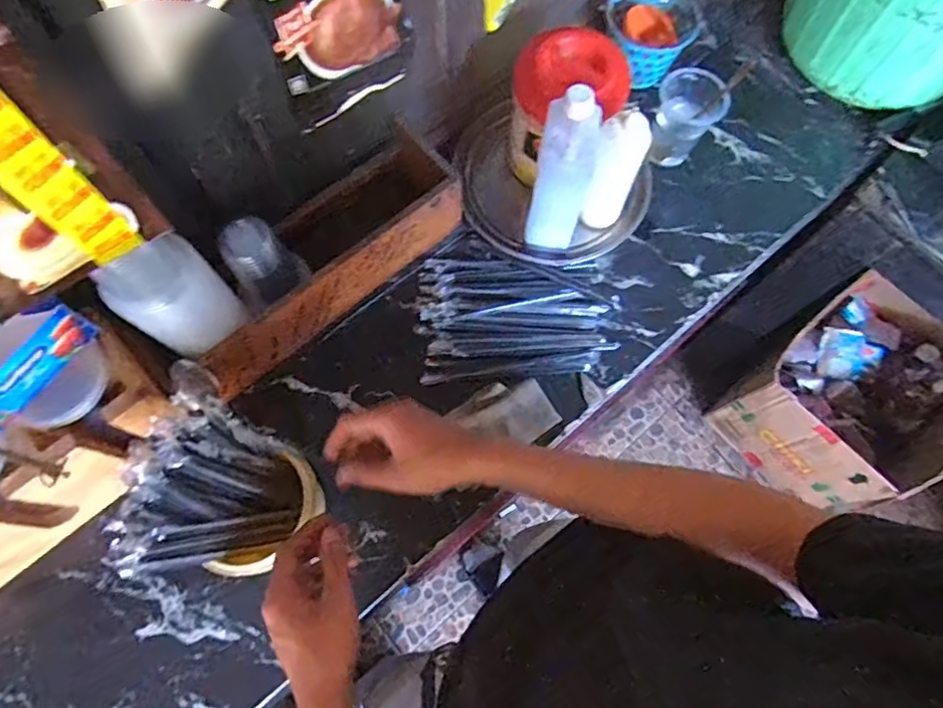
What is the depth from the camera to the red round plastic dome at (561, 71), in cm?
71.6
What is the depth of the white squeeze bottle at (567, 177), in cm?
71.5
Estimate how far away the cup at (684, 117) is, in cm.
81.4
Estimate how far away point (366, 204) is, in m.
0.679
